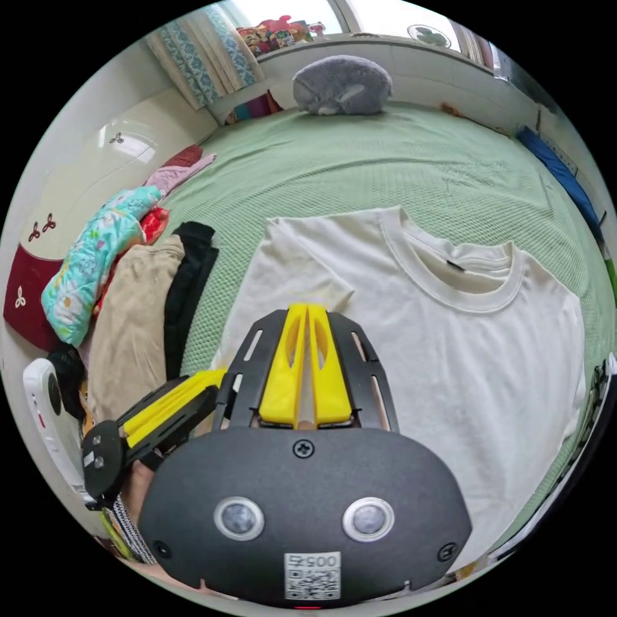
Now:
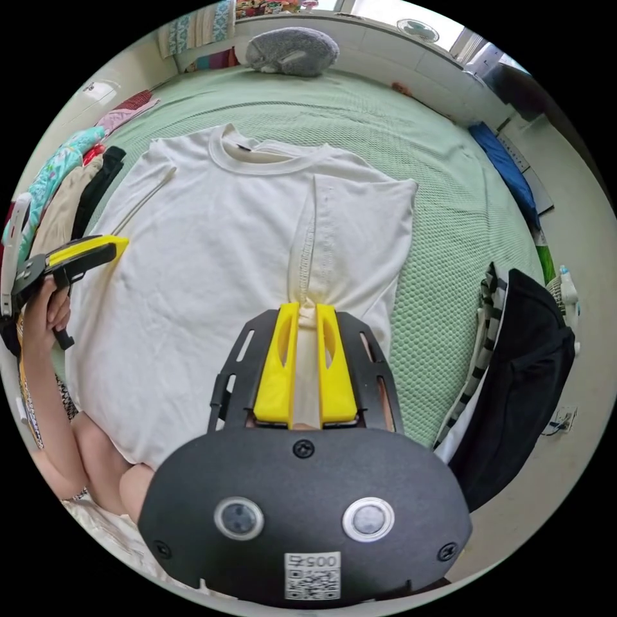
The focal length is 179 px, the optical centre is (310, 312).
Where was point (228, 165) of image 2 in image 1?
[440, 292]
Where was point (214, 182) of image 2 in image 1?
[434, 324]
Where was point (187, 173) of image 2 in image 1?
[377, 299]
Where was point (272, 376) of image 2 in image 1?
moved
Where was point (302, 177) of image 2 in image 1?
[516, 312]
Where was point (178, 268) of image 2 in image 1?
hidden
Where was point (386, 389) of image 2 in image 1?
on the gripper
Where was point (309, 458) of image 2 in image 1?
on the gripper
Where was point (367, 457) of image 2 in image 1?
on the gripper
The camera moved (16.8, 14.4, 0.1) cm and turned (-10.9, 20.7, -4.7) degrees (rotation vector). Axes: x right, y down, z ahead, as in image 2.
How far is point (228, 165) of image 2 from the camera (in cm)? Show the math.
In image 1: (440, 292)
Lens distortion: too large to triangulate
Estimated depth ≈ 16.6 cm
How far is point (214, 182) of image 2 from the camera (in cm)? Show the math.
In image 1: (434, 324)
Lens distortion: too large to triangulate
Estimated depth ≈ 16.2 cm
